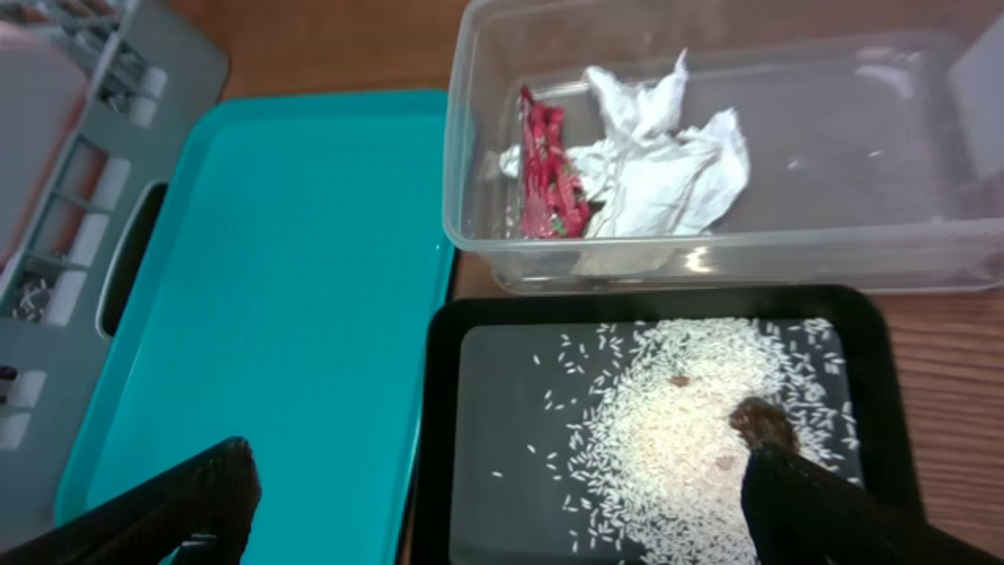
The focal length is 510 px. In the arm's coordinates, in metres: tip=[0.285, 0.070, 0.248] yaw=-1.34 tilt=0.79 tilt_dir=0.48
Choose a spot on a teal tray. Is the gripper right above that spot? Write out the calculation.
Teal tray: at (287, 297)
Going straight down, the gripper lands at: (591, 460)
Error right in the image ≈ -0.247 m
Error up in the image ≈ 0.127 m
Image right, in the arm's axes = (cos(yaw), sin(yaw)) = (cos(-1.34), sin(-1.34)) = (0.229, -0.973)
Image up, in the arm's axes = (-sin(yaw), cos(yaw)) = (0.973, 0.229)
Move = error right * image right + error up * image up = -0.247 * (0.229, -0.973) + 0.127 * (0.973, 0.229) = (0.067, 0.269) m
Goal = tip + move = (0.285, 0.070) + (0.067, 0.269) = (0.352, 0.339) m
Length of the move = sqrt(0.067^2 + 0.269^2) = 0.277 m
Lined up (within 0.02 m)? 0.277 >= 0.02, so no
